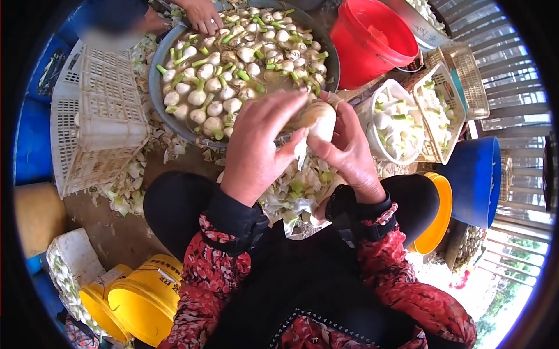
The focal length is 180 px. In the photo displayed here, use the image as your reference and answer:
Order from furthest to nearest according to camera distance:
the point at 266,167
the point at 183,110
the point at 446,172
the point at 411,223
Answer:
1. the point at 446,172
2. the point at 183,110
3. the point at 411,223
4. the point at 266,167

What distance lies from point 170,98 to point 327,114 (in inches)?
18.27

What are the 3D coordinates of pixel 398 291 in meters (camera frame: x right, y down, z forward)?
(0.149, 0.152, 0.163)

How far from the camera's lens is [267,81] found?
48.7cm

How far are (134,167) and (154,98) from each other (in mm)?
324

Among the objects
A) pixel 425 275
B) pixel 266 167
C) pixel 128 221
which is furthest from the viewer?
pixel 425 275

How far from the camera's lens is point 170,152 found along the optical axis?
58.1cm

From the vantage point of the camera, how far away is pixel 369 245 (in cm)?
26.7

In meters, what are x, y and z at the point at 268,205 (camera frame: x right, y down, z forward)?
(-0.057, 0.103, 0.616)

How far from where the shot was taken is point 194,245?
0.734 ft

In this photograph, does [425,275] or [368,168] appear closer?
[368,168]

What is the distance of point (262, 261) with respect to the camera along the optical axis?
1.125ft

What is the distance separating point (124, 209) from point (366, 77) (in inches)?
43.57

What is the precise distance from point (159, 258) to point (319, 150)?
73.2 cm

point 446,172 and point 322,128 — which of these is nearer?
point 322,128

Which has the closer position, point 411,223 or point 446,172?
point 411,223

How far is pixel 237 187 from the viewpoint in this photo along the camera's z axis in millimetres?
207

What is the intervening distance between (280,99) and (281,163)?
3.19 inches

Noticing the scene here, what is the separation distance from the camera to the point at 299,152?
22.0cm

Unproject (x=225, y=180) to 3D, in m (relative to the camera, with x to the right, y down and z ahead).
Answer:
(-0.075, 0.005, 0.218)

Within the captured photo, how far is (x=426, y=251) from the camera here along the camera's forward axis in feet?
1.564

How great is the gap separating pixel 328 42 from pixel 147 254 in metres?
1.145

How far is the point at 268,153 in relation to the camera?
0.665ft
